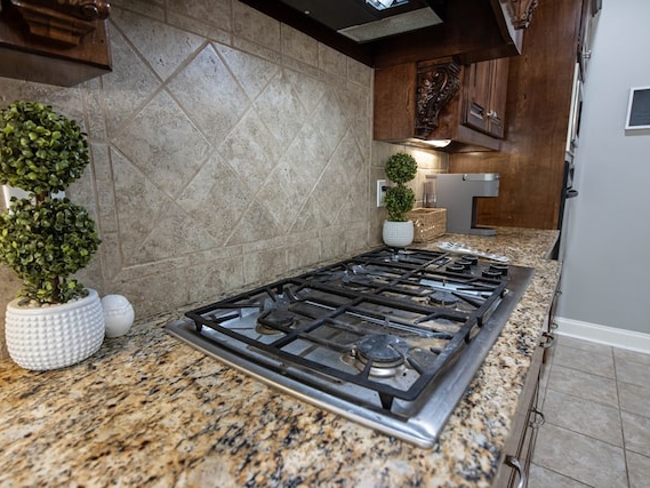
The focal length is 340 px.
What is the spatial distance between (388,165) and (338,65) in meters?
0.44

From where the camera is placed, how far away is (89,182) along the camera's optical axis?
64cm

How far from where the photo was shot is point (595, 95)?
7.29ft

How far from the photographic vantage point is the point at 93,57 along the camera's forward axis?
1.63 feet

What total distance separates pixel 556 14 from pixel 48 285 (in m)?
2.47

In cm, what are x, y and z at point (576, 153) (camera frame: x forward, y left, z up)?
(233, -177, 63)

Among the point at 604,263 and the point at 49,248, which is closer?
the point at 49,248

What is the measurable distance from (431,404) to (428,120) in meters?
1.15

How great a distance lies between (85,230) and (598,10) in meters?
3.00

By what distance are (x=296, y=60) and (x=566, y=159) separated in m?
1.68

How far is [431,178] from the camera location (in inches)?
75.3

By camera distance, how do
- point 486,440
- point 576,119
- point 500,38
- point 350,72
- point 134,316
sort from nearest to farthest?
point 486,440 < point 134,316 < point 500,38 < point 350,72 < point 576,119

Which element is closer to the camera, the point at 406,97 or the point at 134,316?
the point at 134,316

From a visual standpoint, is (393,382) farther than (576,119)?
No

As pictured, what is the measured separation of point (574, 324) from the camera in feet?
8.07

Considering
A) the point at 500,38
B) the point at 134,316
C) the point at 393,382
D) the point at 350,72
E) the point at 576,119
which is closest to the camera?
the point at 393,382

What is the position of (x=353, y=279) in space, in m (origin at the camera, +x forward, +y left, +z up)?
(0.95, -0.08, -0.10)

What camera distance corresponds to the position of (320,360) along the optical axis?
57 cm

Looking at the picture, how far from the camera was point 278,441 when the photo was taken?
389 mm

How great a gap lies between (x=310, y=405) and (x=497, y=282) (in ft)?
2.18

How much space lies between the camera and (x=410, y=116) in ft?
4.27

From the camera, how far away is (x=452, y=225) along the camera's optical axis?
1.88m

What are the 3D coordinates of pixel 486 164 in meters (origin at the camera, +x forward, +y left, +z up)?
(2.10, -1.02, 0.50)
